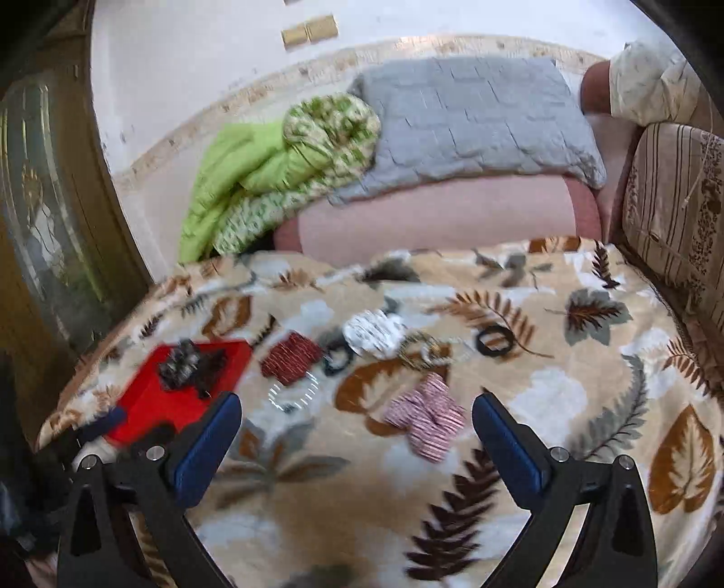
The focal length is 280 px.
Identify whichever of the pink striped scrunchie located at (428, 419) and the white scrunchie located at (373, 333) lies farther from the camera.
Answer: The white scrunchie is further.
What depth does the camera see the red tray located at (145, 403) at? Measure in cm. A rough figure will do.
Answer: 38 cm or so.
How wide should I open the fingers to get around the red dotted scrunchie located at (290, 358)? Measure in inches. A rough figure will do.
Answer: Something like 3 in.
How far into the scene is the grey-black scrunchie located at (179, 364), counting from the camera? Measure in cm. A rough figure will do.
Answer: Estimated at 40 cm.
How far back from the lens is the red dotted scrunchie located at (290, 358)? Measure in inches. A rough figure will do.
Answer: Around 15 in.
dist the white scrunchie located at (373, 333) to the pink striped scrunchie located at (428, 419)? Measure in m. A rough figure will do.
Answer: approx 0.14 m
